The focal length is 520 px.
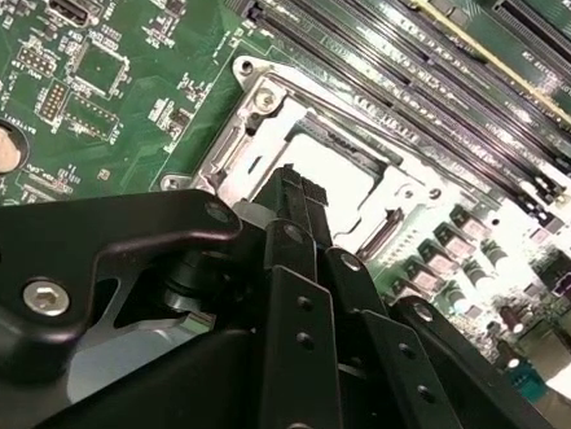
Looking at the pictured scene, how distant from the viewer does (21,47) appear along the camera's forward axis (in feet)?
0.592

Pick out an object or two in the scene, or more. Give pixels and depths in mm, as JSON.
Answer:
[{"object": "cpu", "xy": [337, 185], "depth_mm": 206}]

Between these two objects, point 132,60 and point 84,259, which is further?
point 132,60

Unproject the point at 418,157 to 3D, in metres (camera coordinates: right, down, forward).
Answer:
(0.053, -0.023, 0.210)

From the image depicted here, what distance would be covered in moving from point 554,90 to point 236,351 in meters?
0.171

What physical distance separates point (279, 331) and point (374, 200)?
0.131 metres

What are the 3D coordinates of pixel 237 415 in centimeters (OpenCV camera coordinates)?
(-0.7, 3.0, 7.4)

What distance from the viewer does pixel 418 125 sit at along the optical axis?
201 mm

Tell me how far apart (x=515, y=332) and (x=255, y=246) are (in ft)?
0.559

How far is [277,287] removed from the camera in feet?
0.325

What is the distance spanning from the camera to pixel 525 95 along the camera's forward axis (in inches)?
7.80

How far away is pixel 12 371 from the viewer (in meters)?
0.068

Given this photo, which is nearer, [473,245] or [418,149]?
[418,149]

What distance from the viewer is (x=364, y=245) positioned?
22.2 cm

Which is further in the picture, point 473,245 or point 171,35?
point 473,245

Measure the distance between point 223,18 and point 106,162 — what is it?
72 millimetres

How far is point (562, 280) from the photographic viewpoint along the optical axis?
232 millimetres

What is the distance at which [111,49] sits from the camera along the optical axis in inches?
7.22
